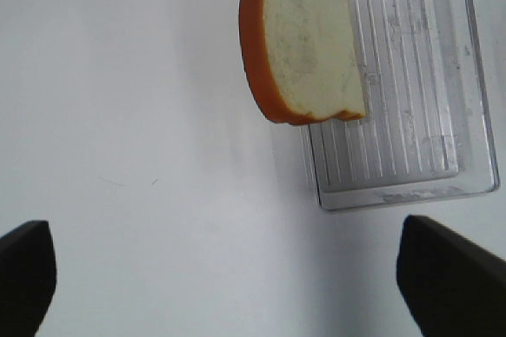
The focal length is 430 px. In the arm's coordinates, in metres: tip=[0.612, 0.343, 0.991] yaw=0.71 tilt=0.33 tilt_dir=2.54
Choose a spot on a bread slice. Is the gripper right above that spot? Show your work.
Bread slice: at (296, 33)
Spot straight below the gripper: (245, 158)
Offset right in the image ≈ 0.033 m
Offset up in the image ≈ 0.093 m
Image right, in the arm's axes = (cos(yaw), sin(yaw)) = (cos(0.71), sin(0.71)) = (0.758, 0.652)
Image up, in the arm's axes = (-sin(yaw), cos(yaw)) = (-0.652, 0.758)
Move = offset right * image right + offset up * image up = 0.033 * (0.758, 0.652) + 0.093 * (-0.652, 0.758) = (-0.036, 0.092) m
Target = tip + move = (0.612, 0.343) + (-0.036, 0.092) = (0.576, 0.435) m
Length of the move = sqrt((-0.036)^2 + 0.092^2) = 0.099 m
Lined up (within 0.02 m)? 0.099 >= 0.02, so no
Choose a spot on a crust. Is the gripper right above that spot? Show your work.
Crust: at (261, 81)
Spot straight below the gripper: (245, 158)
Offset right in the image ≈ 0.010 m
Offset up in the image ≈ 0.060 m
Image right, in the arm's axes = (cos(yaw), sin(yaw)) = (cos(0.71), sin(0.71)) = (0.758, 0.652)
Image up, in the arm's axes = (-sin(yaw), cos(yaw)) = (-0.652, 0.758)
Move = offset right * image right + offset up * image up = 0.010 * (0.758, 0.652) + 0.060 * (-0.652, 0.758) = (-0.032, 0.052) m
Target = tip + move = (0.612, 0.343) + (-0.032, 0.052) = (0.580, 0.395) m
Length of the move = sqrt((-0.032)^2 + 0.052^2) = 0.061 m
Lined up (within 0.02 m)? 0.061 >= 0.02, so no
